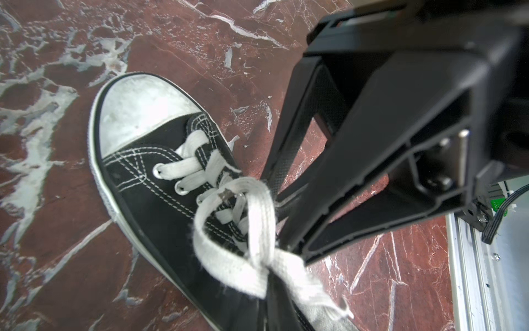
Input: Which word, right or left, makes 'the shoe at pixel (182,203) is not to the ___ of the gripper' true from the camera's view?
Output: Right.
Input: Counting pixel rows from the top of the image, which of the shoe or the scuffed white toe cap at pixel (142,100) has the lower row index?
Output: The scuffed white toe cap.
Input: Turning the picture 90 degrees clockwise into portrait, which half would hold the shoe, the bottom or top?
Output: Top.
